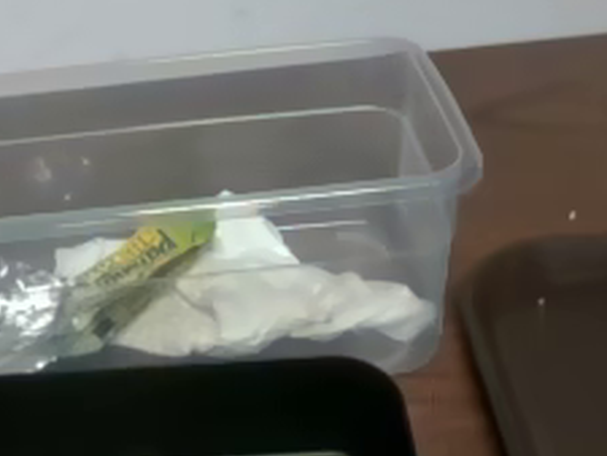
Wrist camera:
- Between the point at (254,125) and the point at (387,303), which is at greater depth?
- The point at (254,125)
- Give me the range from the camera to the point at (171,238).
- About 12.0in
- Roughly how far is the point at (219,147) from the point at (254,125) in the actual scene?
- About 0.8in
